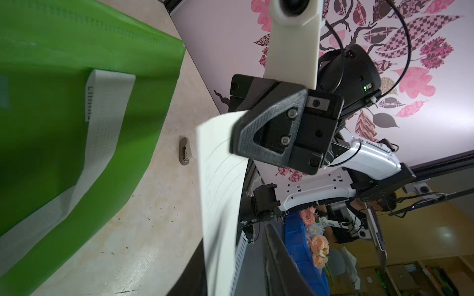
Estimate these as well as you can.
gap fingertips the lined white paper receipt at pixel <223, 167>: 4 cm
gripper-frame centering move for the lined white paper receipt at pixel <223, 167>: left by 1 cm and up by 4 cm
